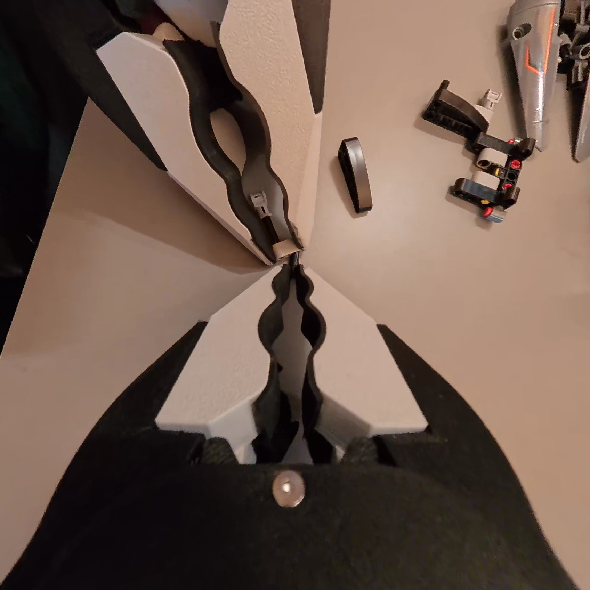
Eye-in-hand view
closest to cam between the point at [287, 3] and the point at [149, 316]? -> the point at [287, 3]
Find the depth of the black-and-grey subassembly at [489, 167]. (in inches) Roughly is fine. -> around 7 inches
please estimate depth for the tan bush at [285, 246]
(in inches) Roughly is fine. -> around 6 inches
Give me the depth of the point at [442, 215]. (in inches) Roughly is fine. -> around 7 inches
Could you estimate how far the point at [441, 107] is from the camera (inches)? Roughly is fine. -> around 6 inches
